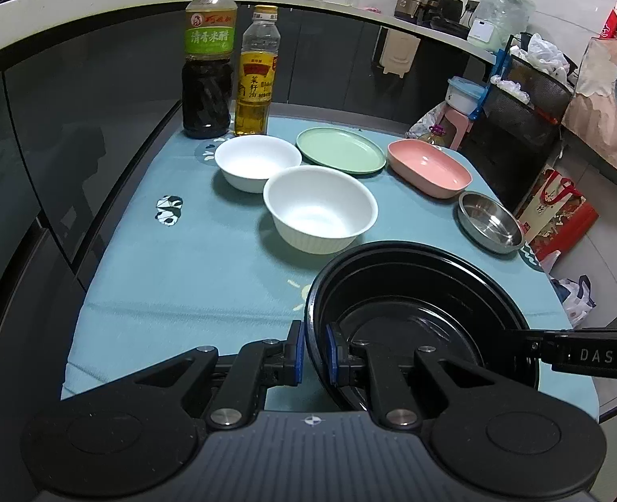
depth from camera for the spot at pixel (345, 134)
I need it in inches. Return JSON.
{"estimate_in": 20.3}
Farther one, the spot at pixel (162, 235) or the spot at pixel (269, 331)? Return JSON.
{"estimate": "spot at pixel (162, 235)"}
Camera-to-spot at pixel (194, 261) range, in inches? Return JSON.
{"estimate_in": 11.0}
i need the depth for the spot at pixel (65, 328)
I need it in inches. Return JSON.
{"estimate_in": 12.6}
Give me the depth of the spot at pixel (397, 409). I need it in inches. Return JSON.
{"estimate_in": 2.4}
